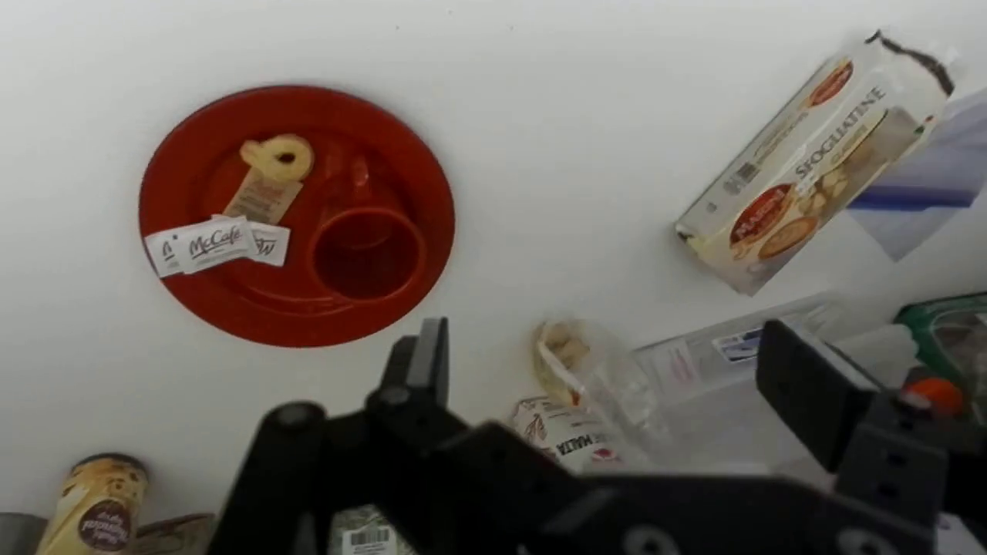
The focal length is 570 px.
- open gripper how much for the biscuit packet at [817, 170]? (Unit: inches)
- Roughly 4.6 inches.
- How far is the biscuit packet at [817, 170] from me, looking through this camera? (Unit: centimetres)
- Roughly 53.1 centimetres.
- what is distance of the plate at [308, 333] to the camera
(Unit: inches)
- Roughly 21.7 inches.
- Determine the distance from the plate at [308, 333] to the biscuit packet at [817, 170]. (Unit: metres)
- Roughly 0.508 metres.
